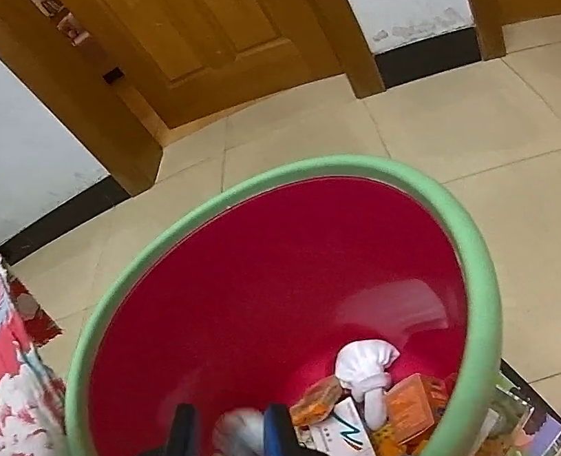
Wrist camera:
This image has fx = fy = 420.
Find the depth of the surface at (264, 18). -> About 134.5 centimeters from the camera.
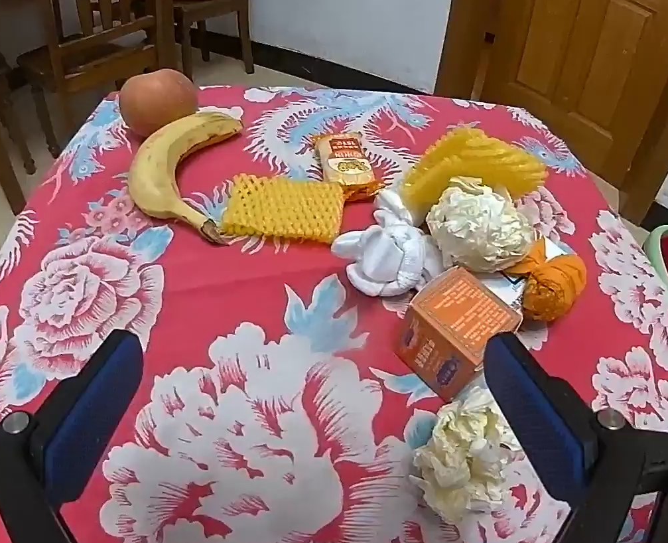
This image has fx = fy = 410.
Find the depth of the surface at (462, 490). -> About 14.9 centimeters from the camera.
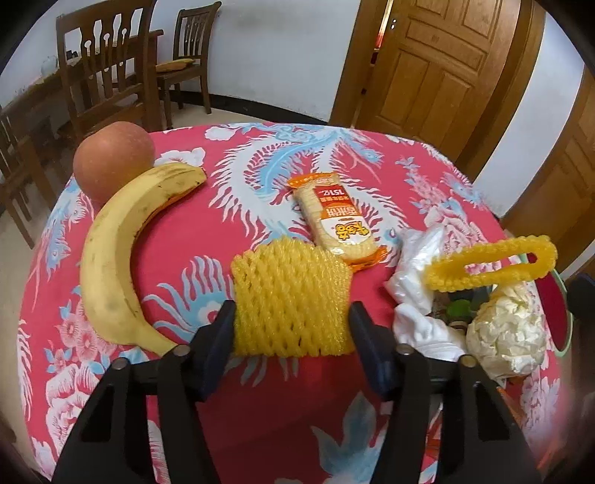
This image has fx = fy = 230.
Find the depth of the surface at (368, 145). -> About 28.0 centimeters from the camera.
